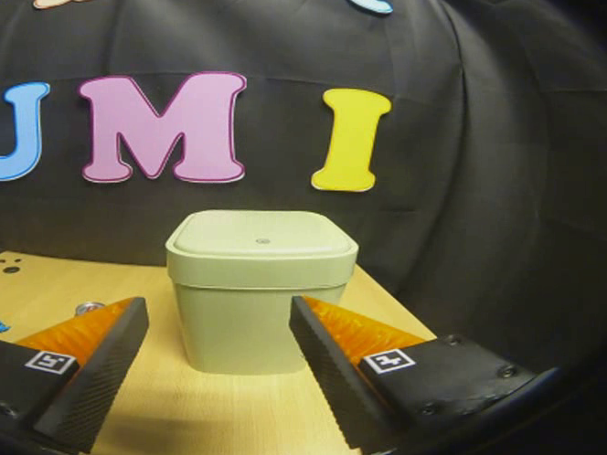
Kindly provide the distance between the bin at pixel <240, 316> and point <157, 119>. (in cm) about 47 cm
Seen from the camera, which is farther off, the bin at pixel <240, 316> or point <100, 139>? point <100, 139>
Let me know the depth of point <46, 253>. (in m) about 0.54 m
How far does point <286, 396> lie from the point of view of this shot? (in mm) about 336 mm
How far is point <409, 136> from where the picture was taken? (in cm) about 65 cm
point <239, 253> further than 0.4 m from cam no
